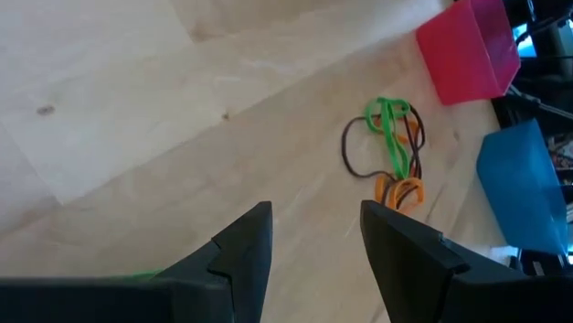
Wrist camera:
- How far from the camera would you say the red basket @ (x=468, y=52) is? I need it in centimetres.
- 34.9 cm
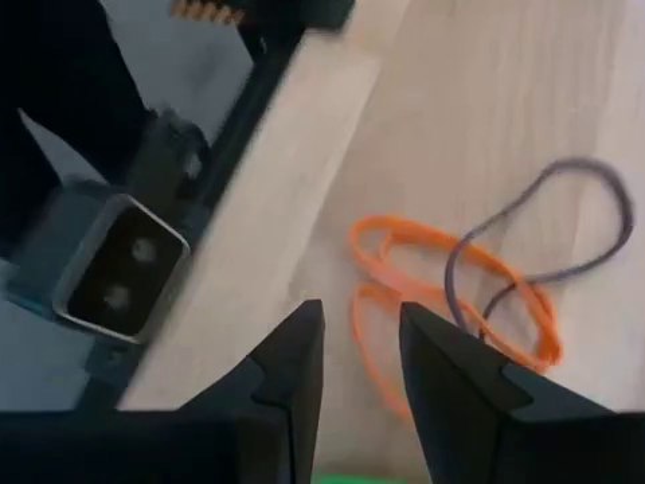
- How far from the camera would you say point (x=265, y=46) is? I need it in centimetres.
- 22.2 cm
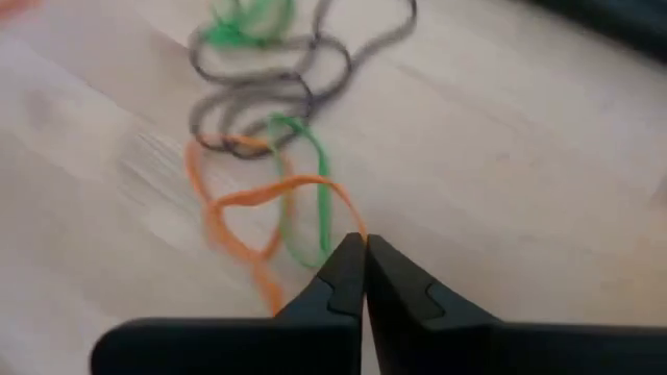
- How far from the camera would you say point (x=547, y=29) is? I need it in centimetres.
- 17.2 cm
